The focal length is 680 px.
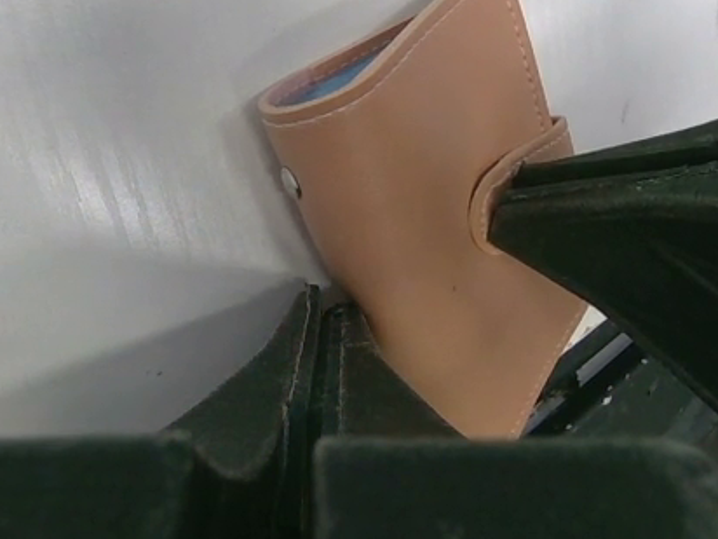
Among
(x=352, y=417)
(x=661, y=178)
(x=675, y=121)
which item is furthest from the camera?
(x=675, y=121)

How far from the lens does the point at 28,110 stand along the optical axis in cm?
10.7

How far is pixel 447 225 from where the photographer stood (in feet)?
0.47

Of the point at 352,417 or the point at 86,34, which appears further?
the point at 86,34

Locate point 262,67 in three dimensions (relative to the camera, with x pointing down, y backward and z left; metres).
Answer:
(-0.039, -0.130, 0.019)

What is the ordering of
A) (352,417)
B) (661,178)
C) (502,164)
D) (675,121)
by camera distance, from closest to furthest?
(352,417) < (661,178) < (502,164) < (675,121)

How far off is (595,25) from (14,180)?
6.16 inches

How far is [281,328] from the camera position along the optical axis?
12.4 centimetres

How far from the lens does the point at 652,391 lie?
274mm

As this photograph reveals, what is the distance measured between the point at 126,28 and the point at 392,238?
6.1 centimetres

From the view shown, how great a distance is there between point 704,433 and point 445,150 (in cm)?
24.3

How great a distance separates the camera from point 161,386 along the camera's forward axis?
0.14 metres

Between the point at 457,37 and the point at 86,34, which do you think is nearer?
the point at 86,34

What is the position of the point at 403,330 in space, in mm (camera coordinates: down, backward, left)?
(13, -145, -9)

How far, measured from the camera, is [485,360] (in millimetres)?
163

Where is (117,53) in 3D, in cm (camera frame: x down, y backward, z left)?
(-3.6, -11.3, 4.1)

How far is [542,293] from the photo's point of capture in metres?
0.17

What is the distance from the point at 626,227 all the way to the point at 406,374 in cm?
5.6

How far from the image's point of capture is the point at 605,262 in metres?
0.14

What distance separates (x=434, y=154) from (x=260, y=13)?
44 millimetres

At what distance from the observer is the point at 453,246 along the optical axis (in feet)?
0.48
